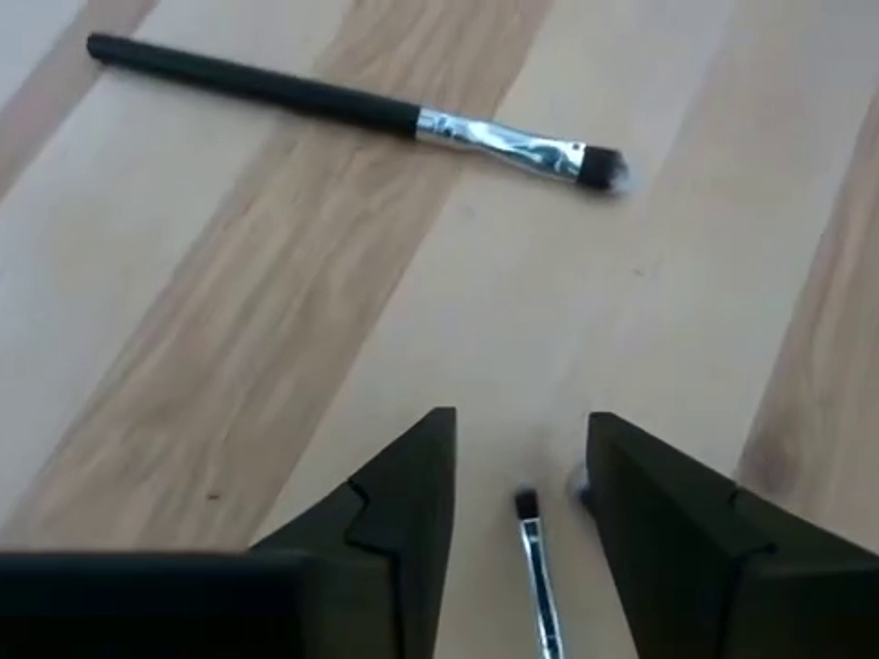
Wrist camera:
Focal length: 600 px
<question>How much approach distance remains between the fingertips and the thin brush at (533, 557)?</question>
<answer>~0.2 inches.</answer>
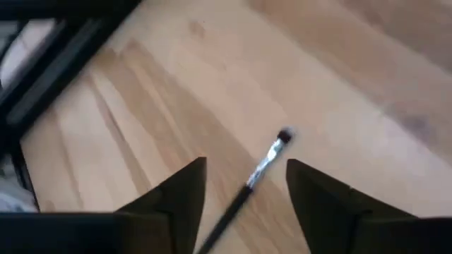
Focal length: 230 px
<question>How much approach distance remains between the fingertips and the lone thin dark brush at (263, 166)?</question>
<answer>~2.3 inches.</answer>
